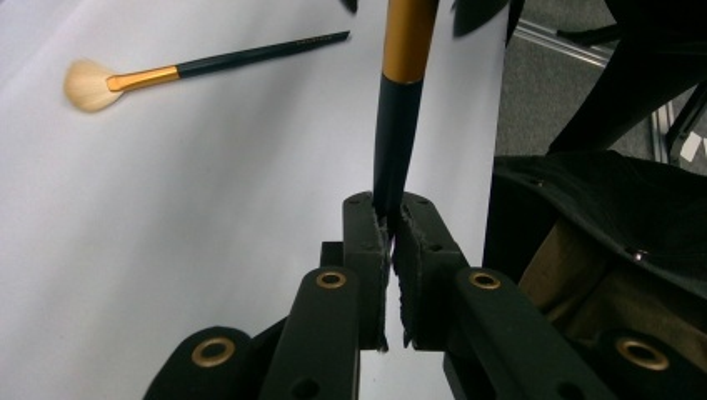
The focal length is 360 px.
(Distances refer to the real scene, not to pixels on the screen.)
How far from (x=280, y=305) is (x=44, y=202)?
0.12 m

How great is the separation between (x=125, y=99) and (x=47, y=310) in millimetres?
111

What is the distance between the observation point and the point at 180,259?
0.17m

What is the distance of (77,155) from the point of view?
0.18 meters

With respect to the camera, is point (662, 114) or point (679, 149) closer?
point (679, 149)

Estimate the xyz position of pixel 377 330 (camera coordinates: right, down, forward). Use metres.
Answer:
(0.005, 0.028, 0.078)

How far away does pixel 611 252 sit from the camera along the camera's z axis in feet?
0.93

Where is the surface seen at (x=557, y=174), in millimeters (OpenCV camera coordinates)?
(217, -28, 383)

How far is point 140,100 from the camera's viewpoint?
0.648 ft

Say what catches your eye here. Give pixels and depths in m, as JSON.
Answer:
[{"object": "makeup brush", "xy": [396, 135], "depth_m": 0.083}]

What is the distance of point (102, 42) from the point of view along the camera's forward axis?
207 mm

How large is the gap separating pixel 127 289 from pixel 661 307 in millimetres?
322

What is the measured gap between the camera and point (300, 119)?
21.0 cm

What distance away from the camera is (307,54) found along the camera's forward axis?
22.7 cm

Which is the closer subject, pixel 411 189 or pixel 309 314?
pixel 309 314

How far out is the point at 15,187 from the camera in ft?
0.56

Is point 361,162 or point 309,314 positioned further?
point 361,162

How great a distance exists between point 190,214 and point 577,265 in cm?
29.2
